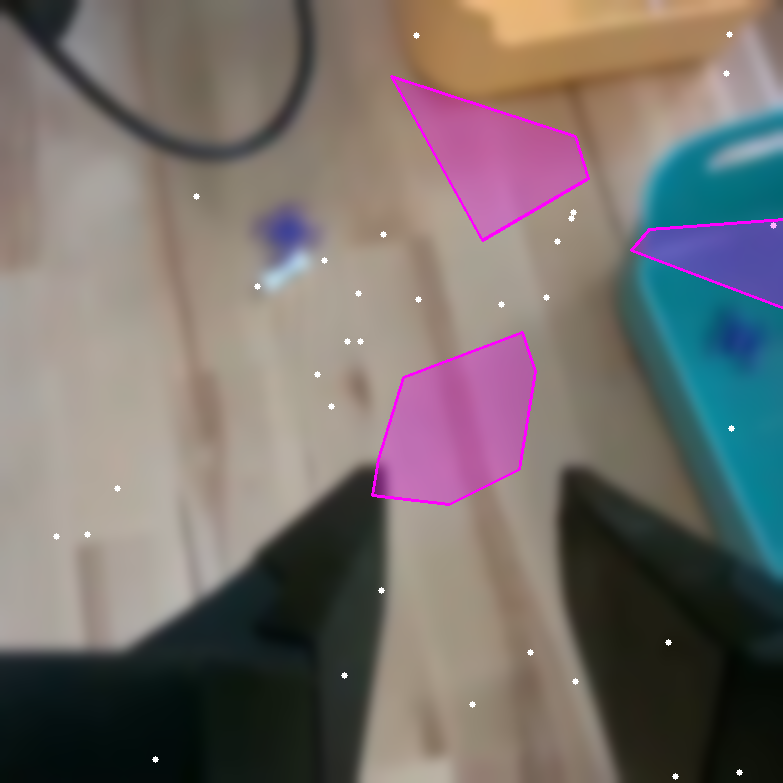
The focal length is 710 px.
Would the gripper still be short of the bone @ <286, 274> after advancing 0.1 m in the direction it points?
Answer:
Yes.
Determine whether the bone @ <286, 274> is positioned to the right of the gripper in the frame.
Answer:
No.
